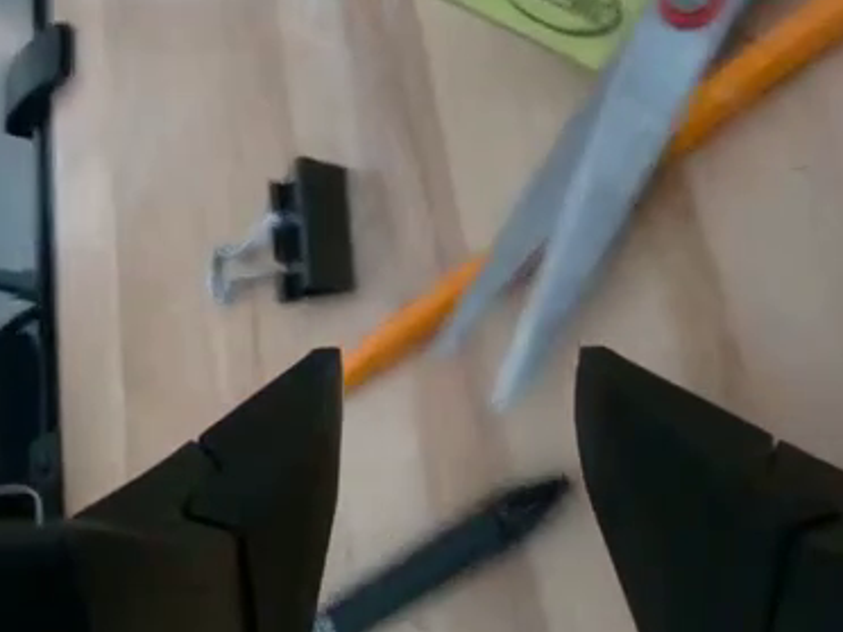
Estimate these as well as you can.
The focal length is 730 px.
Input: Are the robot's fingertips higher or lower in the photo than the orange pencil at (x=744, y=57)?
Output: lower
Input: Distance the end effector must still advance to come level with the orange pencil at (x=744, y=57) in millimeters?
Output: roughly 28 millimeters
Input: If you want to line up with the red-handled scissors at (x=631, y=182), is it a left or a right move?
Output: right
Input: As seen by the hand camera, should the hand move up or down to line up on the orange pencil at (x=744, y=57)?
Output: up
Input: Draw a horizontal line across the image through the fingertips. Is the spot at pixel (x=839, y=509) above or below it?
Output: below
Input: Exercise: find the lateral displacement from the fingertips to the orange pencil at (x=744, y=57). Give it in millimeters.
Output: right: 49 millimeters
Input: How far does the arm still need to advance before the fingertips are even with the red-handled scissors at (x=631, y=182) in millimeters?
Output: roughly 29 millimeters
